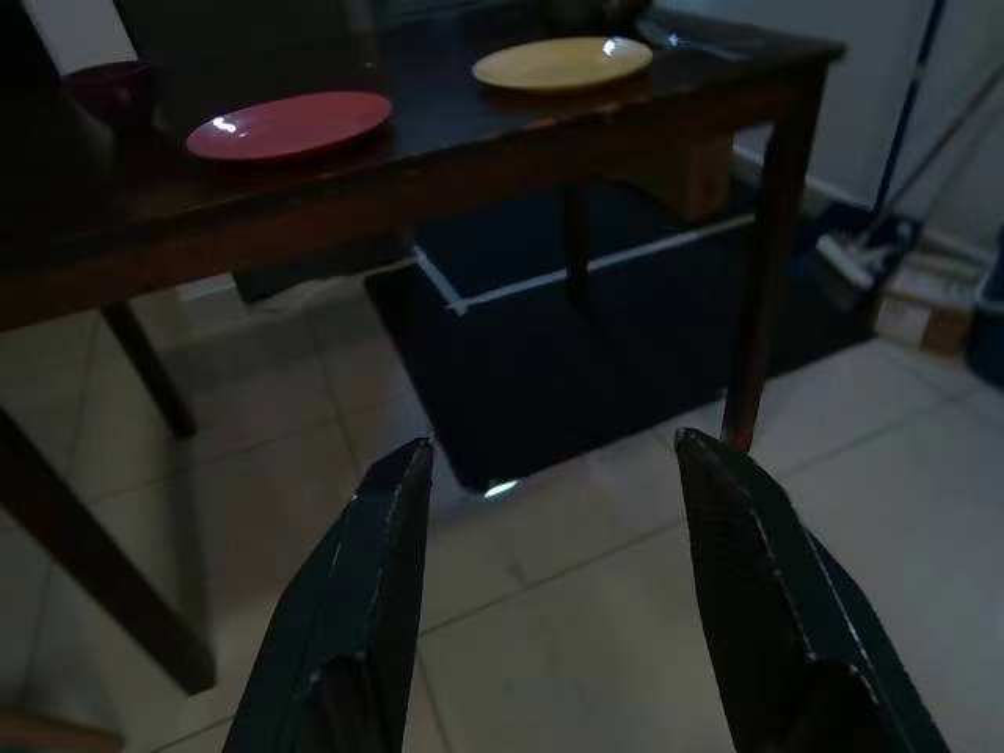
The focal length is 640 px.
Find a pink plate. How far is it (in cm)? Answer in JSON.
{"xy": [236, 134], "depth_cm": 68.7}
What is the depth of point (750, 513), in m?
0.08
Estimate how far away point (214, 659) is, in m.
0.94
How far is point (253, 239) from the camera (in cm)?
58.5
